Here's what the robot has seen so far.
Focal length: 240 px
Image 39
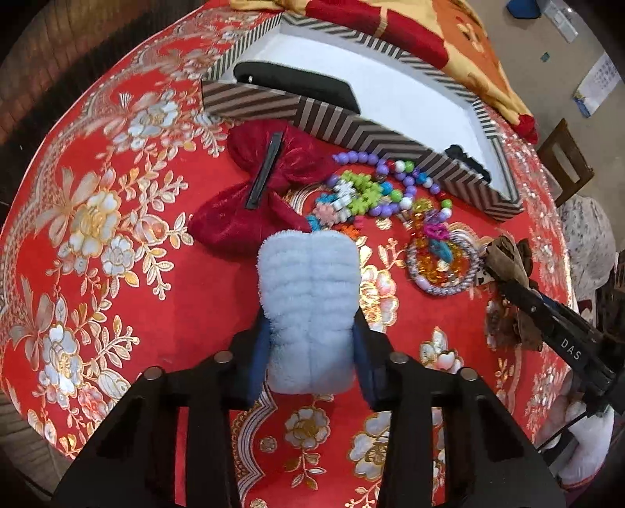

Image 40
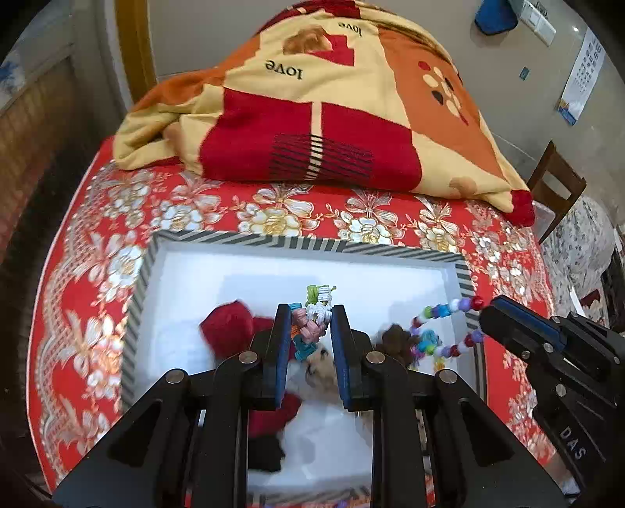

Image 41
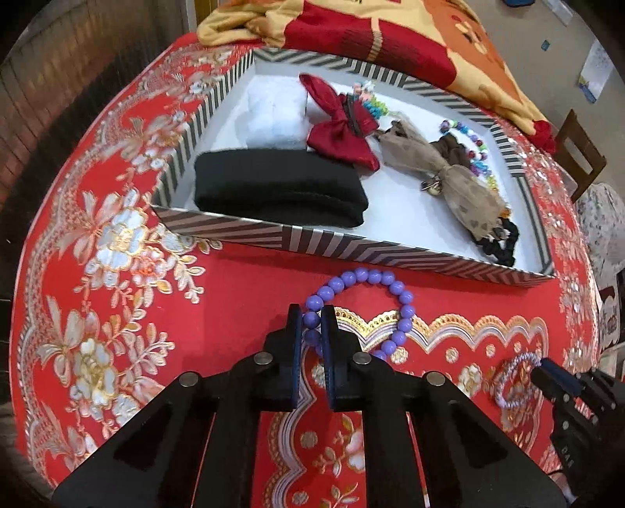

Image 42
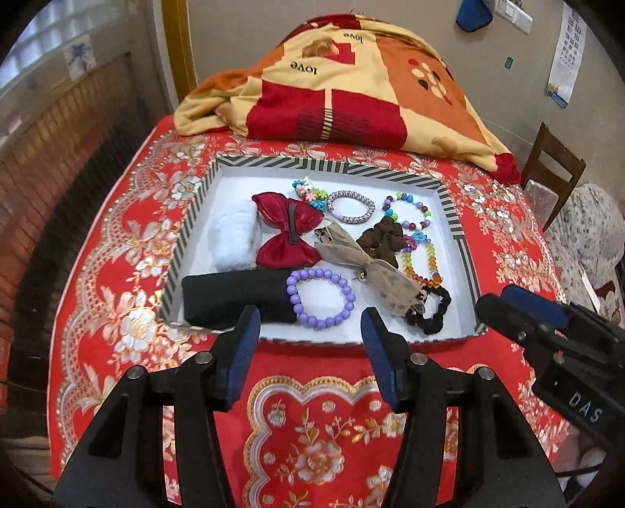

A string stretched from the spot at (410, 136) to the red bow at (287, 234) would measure 29.4 cm.
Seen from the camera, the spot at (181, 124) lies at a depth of 36.4 cm.
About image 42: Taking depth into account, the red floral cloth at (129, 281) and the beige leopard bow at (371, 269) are 28.0 cm apart.
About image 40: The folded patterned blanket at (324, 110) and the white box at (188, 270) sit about 25.1 cm from each other.
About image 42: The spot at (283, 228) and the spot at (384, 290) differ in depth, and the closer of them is the spot at (384, 290).
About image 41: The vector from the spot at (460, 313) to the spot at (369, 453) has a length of 14.7 cm.
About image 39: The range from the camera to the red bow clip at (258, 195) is 13.2 cm.
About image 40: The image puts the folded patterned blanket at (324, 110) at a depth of 27.1 cm.
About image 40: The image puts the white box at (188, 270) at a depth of 21.4 cm.
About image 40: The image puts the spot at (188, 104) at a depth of 24.1 cm.
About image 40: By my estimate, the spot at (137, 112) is 23.4 cm from the camera.
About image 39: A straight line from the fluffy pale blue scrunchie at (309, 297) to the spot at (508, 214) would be 24.4 cm long.
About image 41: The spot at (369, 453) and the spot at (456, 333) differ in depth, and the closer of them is the spot at (369, 453).
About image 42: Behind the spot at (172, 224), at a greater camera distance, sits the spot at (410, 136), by 8.1 cm.
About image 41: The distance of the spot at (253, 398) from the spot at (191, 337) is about 8.7 cm.
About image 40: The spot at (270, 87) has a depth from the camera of 26.3 cm.
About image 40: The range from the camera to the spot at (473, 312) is 21.2 cm.
